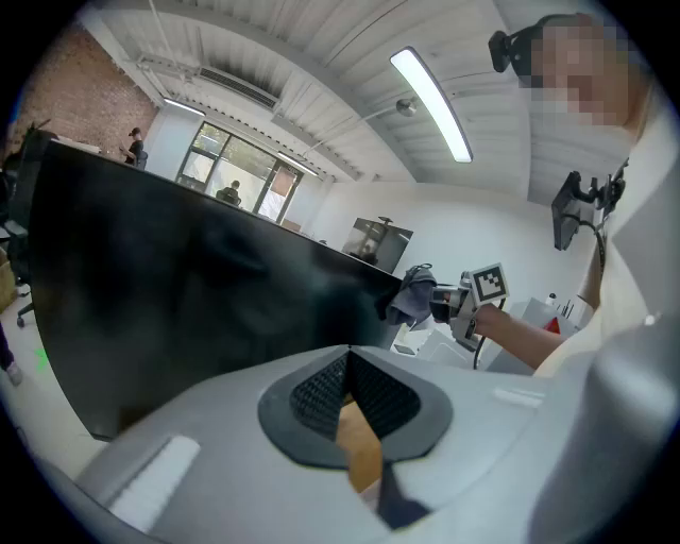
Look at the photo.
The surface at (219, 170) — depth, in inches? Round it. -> 136 inches
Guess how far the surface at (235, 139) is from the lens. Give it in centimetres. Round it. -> 330 centimetres
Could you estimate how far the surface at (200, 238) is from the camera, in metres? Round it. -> 0.10 metres
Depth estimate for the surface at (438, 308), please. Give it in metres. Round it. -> 0.32 metres
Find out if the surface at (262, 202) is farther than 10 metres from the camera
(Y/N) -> N
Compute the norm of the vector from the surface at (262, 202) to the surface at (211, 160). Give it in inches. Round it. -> 77 inches
